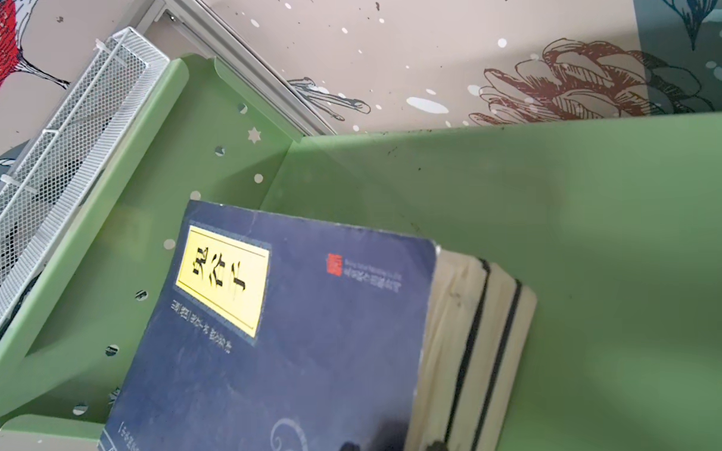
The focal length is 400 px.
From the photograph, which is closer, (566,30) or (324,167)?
(324,167)

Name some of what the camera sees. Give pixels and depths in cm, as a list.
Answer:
- shelf (688, 314): 10.2 cm

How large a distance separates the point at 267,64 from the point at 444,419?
68.8cm

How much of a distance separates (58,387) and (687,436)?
26.1 centimetres

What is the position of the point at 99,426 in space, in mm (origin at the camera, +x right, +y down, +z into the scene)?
(-135, 98, 219)

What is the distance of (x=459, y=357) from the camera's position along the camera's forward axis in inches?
3.96

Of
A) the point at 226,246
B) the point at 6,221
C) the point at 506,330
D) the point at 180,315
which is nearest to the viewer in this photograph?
the point at 506,330

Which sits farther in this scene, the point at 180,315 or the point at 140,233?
the point at 140,233

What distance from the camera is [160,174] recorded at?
23.2 cm

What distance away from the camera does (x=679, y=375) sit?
0.321 ft

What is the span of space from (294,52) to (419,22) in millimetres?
237

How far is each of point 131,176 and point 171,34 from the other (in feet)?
1.576

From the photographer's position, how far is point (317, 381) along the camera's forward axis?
0.383 feet

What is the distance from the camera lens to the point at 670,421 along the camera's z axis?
0.095 meters

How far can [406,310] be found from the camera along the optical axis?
0.098 meters

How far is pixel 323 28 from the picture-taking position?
549 mm

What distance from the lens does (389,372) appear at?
0.097 metres

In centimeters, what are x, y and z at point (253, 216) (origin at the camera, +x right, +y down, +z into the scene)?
(-4.3, -0.3, 17.1)
